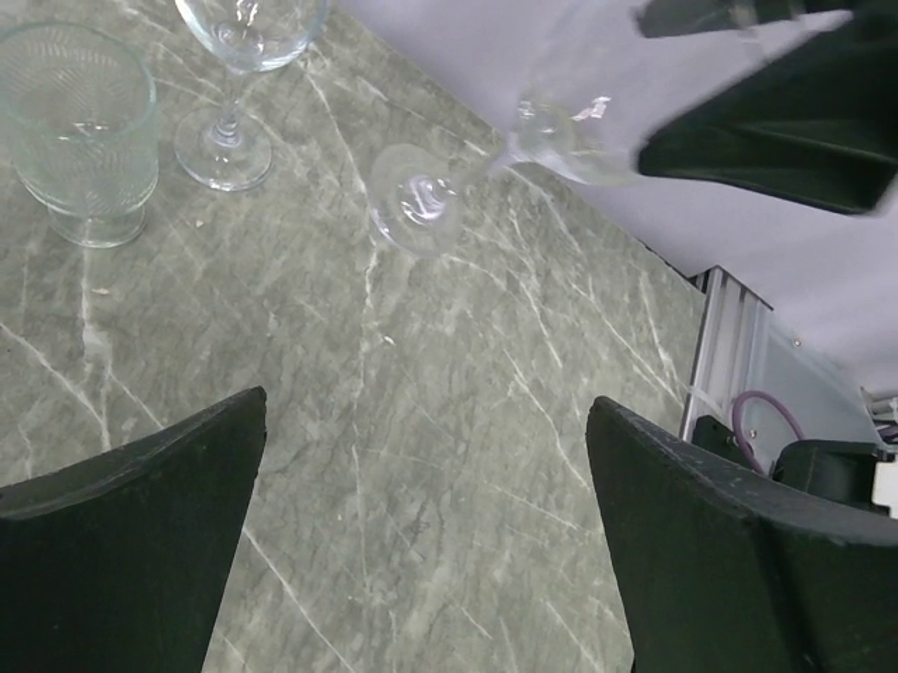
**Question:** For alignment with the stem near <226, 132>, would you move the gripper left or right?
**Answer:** left

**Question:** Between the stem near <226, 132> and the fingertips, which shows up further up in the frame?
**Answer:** the stem near <226, 132>

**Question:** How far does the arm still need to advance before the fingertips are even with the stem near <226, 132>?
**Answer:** 11.4 in

